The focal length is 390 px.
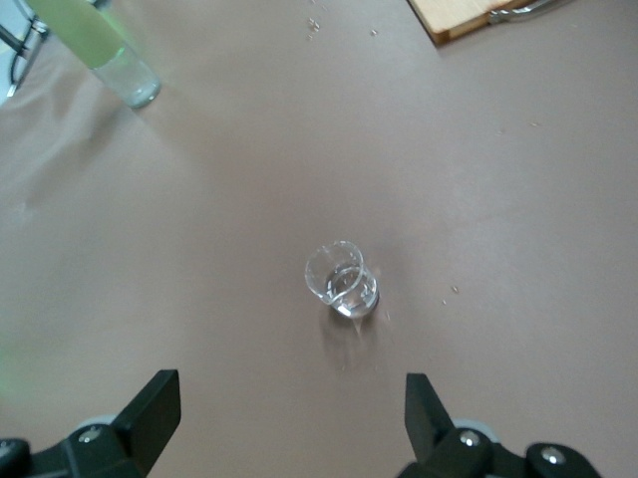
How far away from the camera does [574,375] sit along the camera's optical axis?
0.846 ft

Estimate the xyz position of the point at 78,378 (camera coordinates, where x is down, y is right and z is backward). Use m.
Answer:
(0.152, -0.266, -0.418)

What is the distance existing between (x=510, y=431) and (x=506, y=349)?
2.17 inches

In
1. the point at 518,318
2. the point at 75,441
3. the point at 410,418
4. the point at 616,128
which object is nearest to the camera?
the point at 75,441

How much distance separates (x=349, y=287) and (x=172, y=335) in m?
0.195

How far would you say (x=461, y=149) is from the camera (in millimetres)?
375

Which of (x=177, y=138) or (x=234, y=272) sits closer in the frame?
(x=234, y=272)

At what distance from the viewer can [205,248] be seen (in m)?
0.439

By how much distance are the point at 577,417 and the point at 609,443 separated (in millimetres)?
19

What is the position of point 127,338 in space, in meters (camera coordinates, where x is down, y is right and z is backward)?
(0.107, -0.213, -0.419)

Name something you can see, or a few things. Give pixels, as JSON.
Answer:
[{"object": "glass", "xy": [340, 281]}]

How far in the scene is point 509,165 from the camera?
34.8 cm

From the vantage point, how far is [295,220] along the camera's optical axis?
41.0 cm

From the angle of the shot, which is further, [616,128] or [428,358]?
[616,128]

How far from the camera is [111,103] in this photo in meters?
0.695

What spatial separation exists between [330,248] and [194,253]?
16.7cm

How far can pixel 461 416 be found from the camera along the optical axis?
0.271 m

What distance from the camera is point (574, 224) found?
0.995 ft
